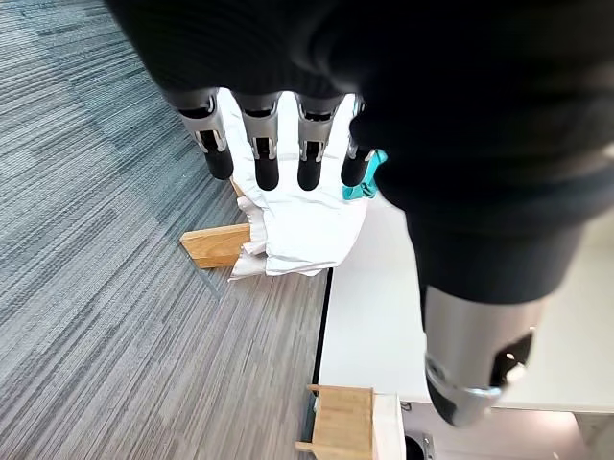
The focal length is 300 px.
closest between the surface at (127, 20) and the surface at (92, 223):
the surface at (127, 20)
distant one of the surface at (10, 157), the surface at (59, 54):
the surface at (59, 54)
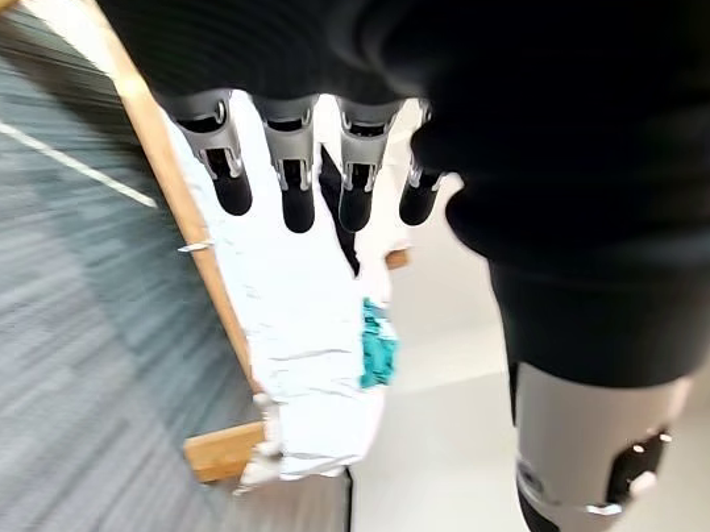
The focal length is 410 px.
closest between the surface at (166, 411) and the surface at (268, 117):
the surface at (268, 117)
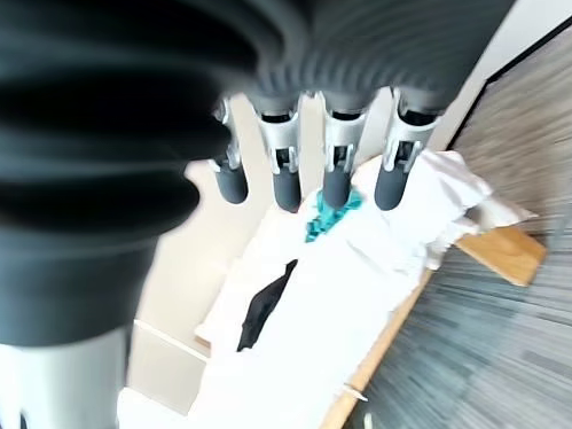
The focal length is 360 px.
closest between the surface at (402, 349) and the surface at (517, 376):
the surface at (517, 376)
